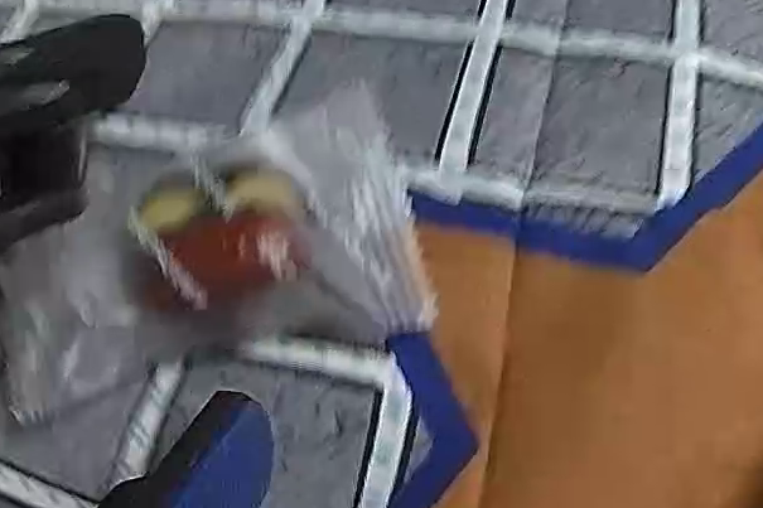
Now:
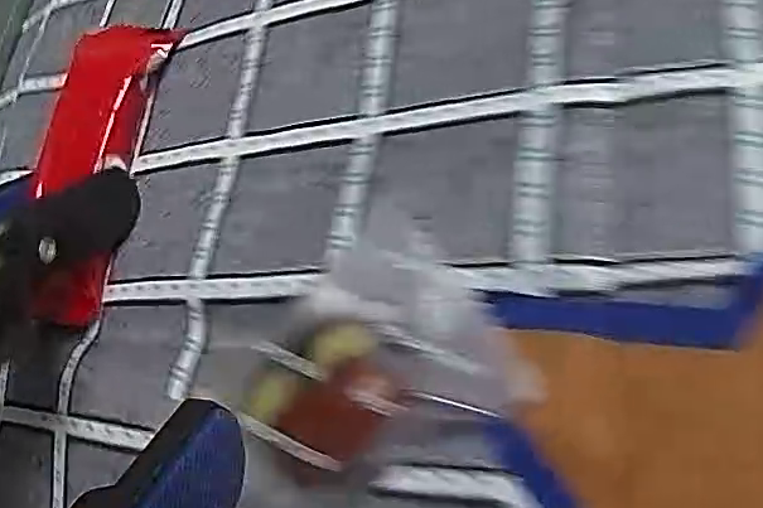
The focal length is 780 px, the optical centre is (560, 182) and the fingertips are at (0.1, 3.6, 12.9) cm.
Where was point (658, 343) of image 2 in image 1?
[563, 258]
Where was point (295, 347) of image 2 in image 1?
[220, 176]
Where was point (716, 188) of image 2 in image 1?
[637, 141]
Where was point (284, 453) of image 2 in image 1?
[162, 282]
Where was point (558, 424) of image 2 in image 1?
[449, 318]
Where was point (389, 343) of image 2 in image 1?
[304, 205]
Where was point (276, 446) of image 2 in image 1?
[156, 273]
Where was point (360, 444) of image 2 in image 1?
[240, 299]
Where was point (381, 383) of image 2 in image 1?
[284, 242]
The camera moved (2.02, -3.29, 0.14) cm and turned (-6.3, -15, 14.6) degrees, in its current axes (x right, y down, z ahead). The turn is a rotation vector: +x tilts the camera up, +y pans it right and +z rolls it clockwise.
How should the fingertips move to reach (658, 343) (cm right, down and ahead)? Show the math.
Match in image 1: (563, 258)
Lens distortion: small
With the camera's turn undone = (563, 258) rotated by (6.3, 15, -14.6) degrees = (779, 144)
Disparity in y = 144 - 343 = -199 px
Pixels from centre = 144 - 182 = -38 px
Depth = (focal length * move down - pixels from centre * move ahead) / disparity = (780 * (-3.29) - (-38) * 0.14) / (-199) = (-2566.2 - (-5.32)) / (-199) = -2560.88 / (-199) = 12.9 cm
Right of the camera = (x - centre x) * depth / focal length = (658 - 560) * 12.9 / 780 = 1.6 cm
Down from the camera = (y - centre y) * depth / focal length = (343 - 182) * 12.9 / 780 = 2.7 cm
From the fingertips = (right, down, depth) - fingertips = (1.6, 2.7, 12.9) - (0.1, 3.6, 12.9) = (1.5, -0.9, 0.0) cm
Between the fingers? yes
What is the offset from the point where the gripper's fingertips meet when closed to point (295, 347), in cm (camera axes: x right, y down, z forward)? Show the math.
Match in image 1: (220, 176)
Lens distortion: large, but it has little effect on this depth
With the camera's turn undone = (220, 176) rotated by (6.3, 15, -14.6) degrees = (439, 149)
Disparity in y = 149 - 347 = -198 px
Pixels from centre = 149 - 182 = -33 px
Depth = (focal length * move down - pixels from centre * move ahead) / disparity = (780 * (-3.29) - (-33) * 0.14) / (-198) = (-2566.2 - (-4.62)) / (-198) = -2561.58 / (-198) = 12.9 cm
Right of the camera ≈ -4.7 cm
Down from the camera ≈ 2.9 cm
From the fingertips = (right, down, depth) - fingertips = (-4.7, 2.9, 12.9) - (0.1, 3.6, 12.9) = (-4.8, -0.7, 0.0) cm
Between the fingers? maybe
